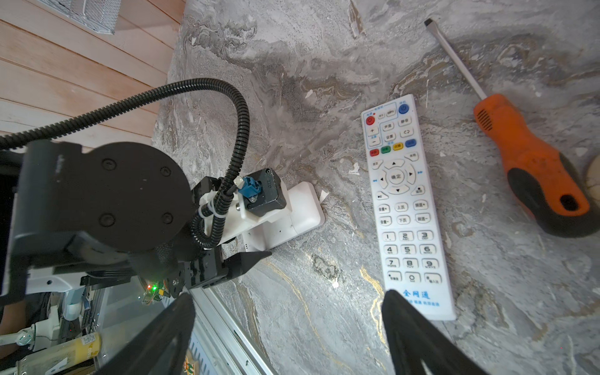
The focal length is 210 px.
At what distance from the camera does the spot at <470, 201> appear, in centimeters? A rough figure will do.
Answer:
17 cm
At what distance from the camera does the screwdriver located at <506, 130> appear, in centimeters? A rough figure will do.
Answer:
15 cm
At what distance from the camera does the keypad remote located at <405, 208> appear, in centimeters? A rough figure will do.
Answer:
18 cm
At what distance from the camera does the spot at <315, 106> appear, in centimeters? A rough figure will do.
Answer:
27 cm
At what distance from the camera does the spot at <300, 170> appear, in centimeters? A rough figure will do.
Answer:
28 cm
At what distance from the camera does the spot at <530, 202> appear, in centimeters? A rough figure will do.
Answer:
14 cm
